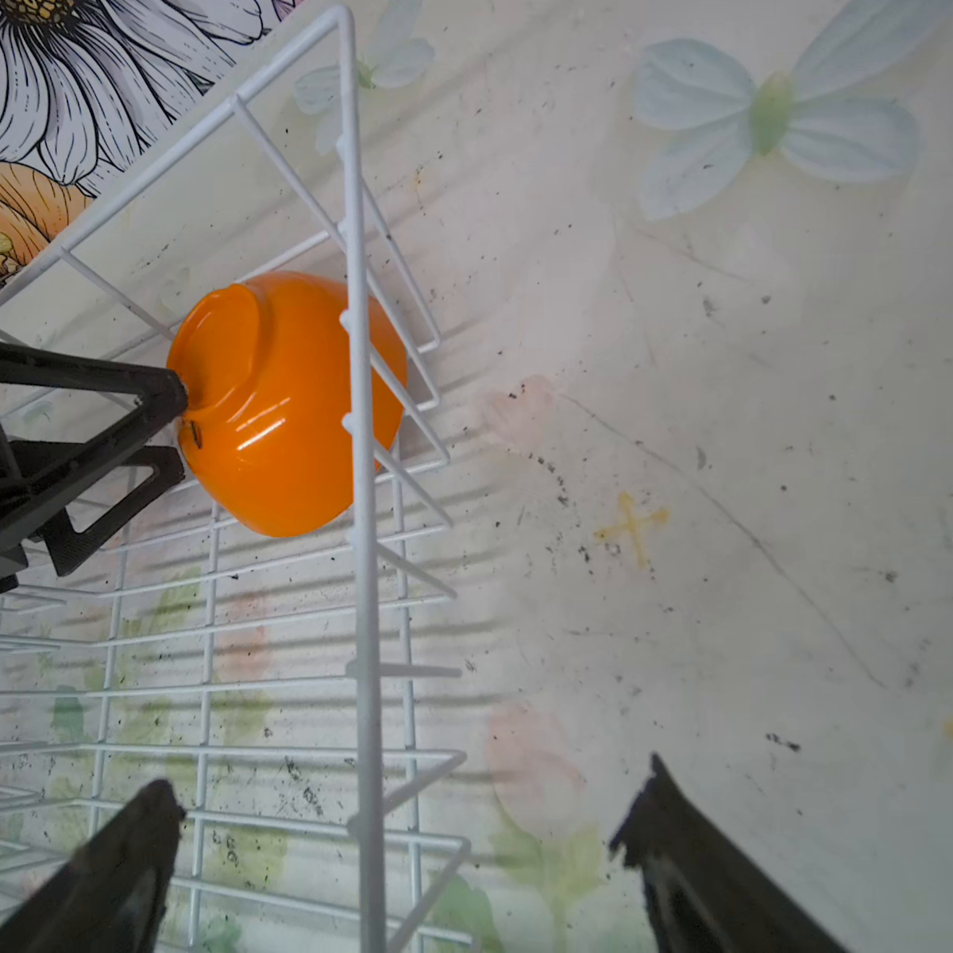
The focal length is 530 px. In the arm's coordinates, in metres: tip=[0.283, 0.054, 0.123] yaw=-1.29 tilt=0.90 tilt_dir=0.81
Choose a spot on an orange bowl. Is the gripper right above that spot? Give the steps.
Orange bowl: at (258, 359)
Going straight down, the gripper lands at: (574, 738)
Offset right in the image ≈ -0.084 m
Offset up in the image ≈ 0.127 m
Image right, in the arm's axes = (cos(yaw), sin(yaw)) = (cos(-1.29), sin(-1.29)) = (0.277, -0.961)
Image up, in the arm's axes = (-sin(yaw), cos(yaw)) = (0.961, 0.277)
Move = offset right × image right + offset up × image up = -0.084 × (0.277, -0.961) + 0.127 × (0.961, 0.277) = (0.099, 0.116) m
New position = tip + move = (0.283, 0.054) + (0.099, 0.116) = (0.382, 0.170) m
Length of the move = √(0.099² + 0.116²) = 0.153 m
Lined up (within 0.02 m)? 0.153 ≥ 0.02, so no
